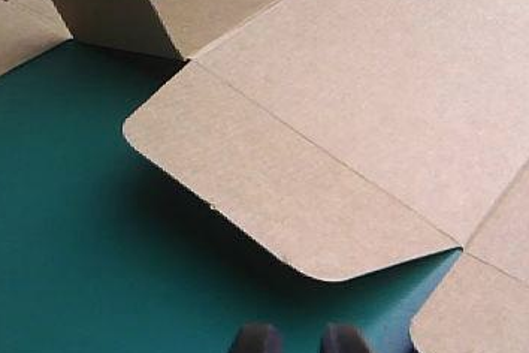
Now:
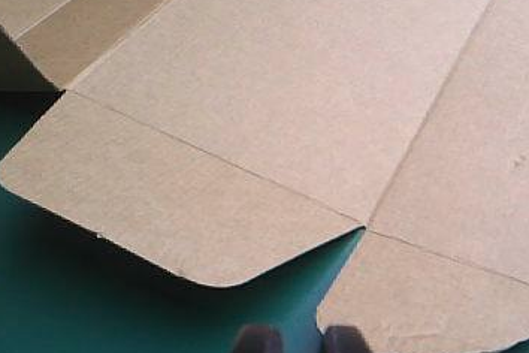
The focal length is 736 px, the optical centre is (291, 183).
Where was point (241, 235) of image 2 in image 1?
[343, 233]
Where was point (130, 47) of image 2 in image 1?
[255, 28]
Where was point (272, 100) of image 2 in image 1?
[387, 105]
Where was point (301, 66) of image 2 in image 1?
[418, 76]
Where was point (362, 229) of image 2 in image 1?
[459, 250]
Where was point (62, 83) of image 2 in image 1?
[187, 52]
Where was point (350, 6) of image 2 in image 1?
[474, 24]
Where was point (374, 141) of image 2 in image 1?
[482, 164]
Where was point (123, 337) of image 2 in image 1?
[213, 310]
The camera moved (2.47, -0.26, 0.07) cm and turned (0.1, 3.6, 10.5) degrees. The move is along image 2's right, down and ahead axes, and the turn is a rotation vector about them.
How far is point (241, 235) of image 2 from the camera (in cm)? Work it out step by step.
Same point in image 1: (343, 233)
Lens distortion: small
Corrected for the turn = (343, 233) rotated by (-0.1, -3.6, -10.5) degrees = (305, 228)
Disparity in x = 305 − 241 = 64 px
Pixels from centre = 305 − 291 = 14 px
Depth = (focal length × move right − pixels from centre × move ahead) ÷ disparity = (736 × 2.47 − 14 × 0.07) ÷ 64 = (1817.92 − 0.98) ÷ 64 = 1816.94 ÷ 64 = 28.4 cm
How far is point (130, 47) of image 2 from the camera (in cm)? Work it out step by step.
Same point in image 1: (255, 28)
Lens distortion: small
Corrected for the turn = (255, 28) rotated by (-0.1, -3.6, -10.5) degrees = (181, 42)
Disparity in x = 181 − 130 = 51 px
Pixels from centre = 181 − 291 = -110 px
Depth = (focal length × move right − pixels from centre × move ahead) ÷ disparity = (736 × 2.47 − (-110) × 0.07) ÷ 51 = (1817.92 − (-7.7)) ÷ 51 = 1825.62 ÷ 51 = 35.8 cm
